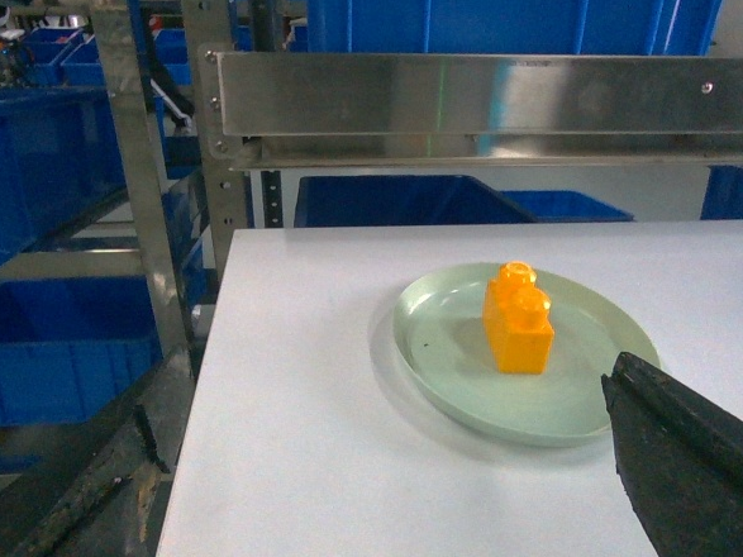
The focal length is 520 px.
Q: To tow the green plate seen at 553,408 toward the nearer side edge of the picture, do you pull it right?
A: yes
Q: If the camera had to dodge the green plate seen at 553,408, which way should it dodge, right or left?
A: left
